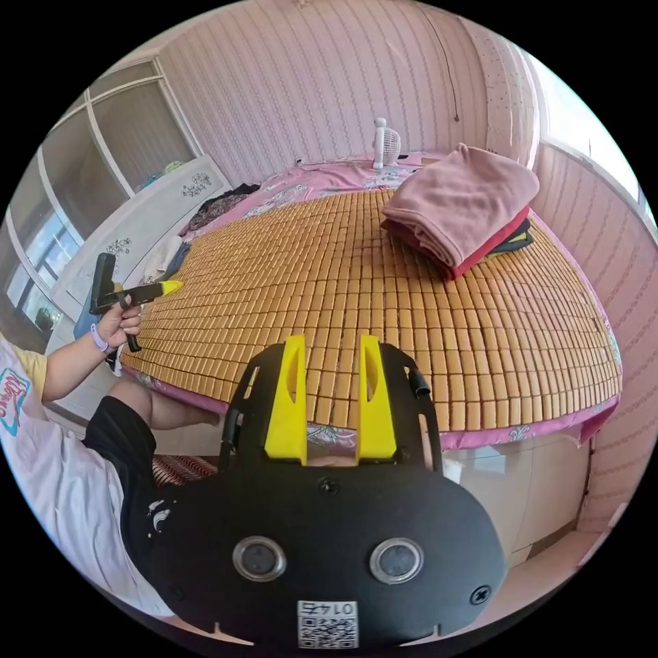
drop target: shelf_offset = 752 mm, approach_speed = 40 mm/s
Let me know whether the bamboo mat near (329, 273) is farther from the camera than 25 centimeters.
=> Yep
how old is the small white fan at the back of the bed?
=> can't tell from a photo
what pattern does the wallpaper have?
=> vertical stripes
How far is the point near (466, 199) from where the picture was taken? Round it.
=> ~24 centimeters
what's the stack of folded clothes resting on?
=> the tiled tan mat on the bed
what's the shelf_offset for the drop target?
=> 752 mm
